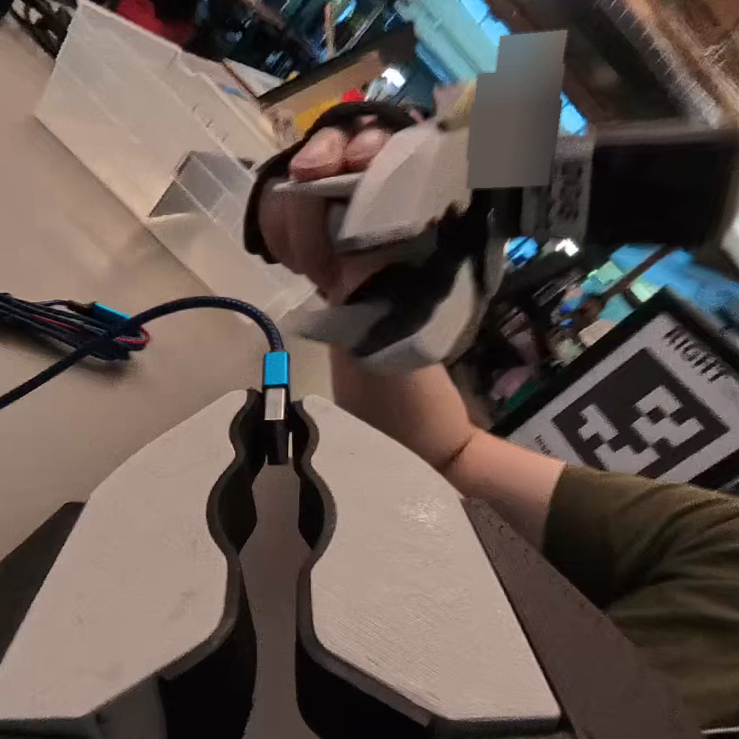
I'd like to know which is nearer the camera: the surface at (283, 158) or the surface at (430, 320). Answer in a sentence.
That's the surface at (430, 320).
From where this photo was taken, how far away is the surface at (104, 683), in cm? Answer in a sentence.
Its depth is about 6.0 cm.
please estimate depth for the surface at (319, 243)
I need it in cm. Tell me briefly.
Roughly 26.8 cm.
Along the viewing direction, how far away is the surface at (78, 449), in cm? Tell me briefly.
Estimated at 28.1 cm.
